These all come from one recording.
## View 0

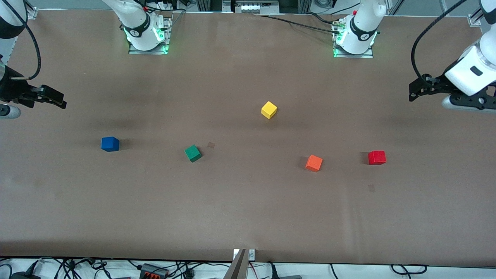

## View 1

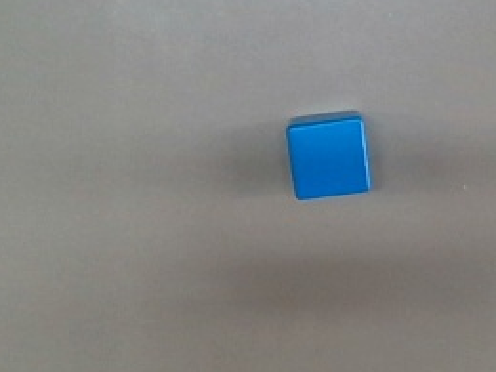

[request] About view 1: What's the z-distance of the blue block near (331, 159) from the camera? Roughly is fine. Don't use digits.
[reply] Forty-eight centimetres.
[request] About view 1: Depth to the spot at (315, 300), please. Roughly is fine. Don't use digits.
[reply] Fifty-five centimetres.
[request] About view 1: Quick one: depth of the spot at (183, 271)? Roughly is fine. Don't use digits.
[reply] Fifty-five centimetres.
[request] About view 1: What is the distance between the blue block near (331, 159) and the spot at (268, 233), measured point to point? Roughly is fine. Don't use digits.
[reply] Nine centimetres.
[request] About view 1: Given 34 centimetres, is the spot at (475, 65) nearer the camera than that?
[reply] No.
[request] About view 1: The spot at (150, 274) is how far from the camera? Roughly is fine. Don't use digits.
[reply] Fifty-six centimetres.
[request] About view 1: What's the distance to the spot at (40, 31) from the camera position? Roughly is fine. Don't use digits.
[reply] Fifty-three centimetres.
